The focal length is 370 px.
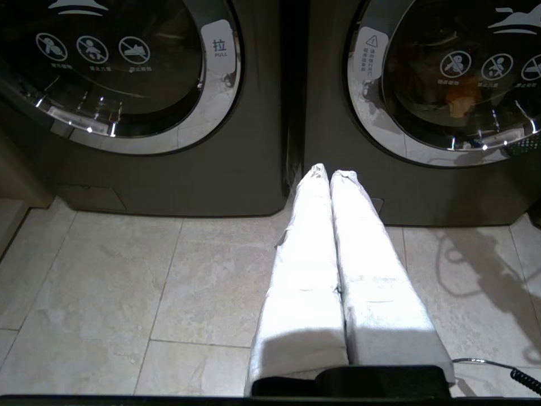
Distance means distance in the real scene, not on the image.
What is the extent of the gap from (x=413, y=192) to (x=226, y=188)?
491mm

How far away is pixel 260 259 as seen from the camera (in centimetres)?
104.5

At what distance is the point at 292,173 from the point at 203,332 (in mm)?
478

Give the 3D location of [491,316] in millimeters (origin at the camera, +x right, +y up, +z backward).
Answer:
(572, -295, -911)

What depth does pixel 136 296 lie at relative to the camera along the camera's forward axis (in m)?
1.001

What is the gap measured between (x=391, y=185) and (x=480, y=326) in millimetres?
428

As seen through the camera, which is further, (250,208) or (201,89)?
(250,208)

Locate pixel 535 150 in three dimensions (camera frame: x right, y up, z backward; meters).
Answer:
(0.595, 0.119, -0.787)

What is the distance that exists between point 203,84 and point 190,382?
67.0 cm

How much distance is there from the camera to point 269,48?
673 mm

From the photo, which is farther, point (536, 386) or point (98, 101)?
point (98, 101)

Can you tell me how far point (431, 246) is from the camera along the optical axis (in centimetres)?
103.8

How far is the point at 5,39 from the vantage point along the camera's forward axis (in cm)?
67.8

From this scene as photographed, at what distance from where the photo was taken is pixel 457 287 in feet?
3.157

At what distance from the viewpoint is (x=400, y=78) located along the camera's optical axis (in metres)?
0.671

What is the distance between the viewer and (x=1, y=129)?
0.882m

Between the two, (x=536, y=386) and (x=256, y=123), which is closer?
(x=536, y=386)

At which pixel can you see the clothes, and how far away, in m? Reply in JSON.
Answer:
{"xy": [459, 101], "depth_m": 0.706}
